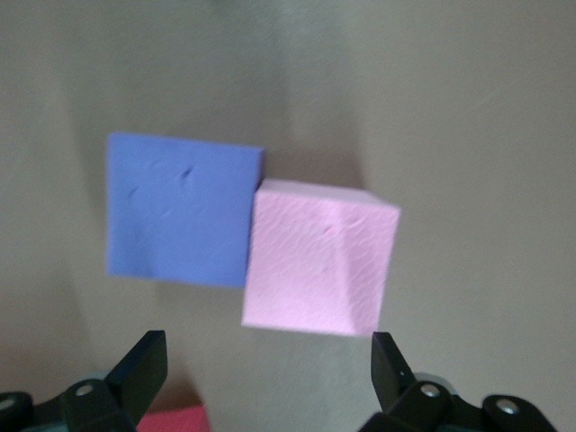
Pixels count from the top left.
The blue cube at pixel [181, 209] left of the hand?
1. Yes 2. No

1. Yes

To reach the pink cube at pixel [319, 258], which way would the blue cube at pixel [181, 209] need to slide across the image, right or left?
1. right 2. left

1. right

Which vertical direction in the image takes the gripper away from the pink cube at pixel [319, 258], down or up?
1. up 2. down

2. down

